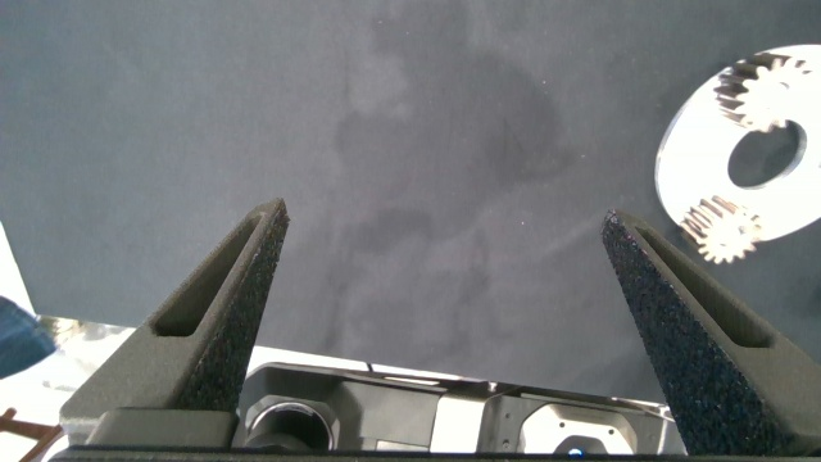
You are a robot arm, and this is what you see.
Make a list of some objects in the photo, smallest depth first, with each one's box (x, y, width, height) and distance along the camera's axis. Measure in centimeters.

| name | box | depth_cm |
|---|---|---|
| beige plastic gear | [716, 53, 100, 79] | 24.4 |
| beige plastic gear | [680, 196, 81, 68] | 30.4 |

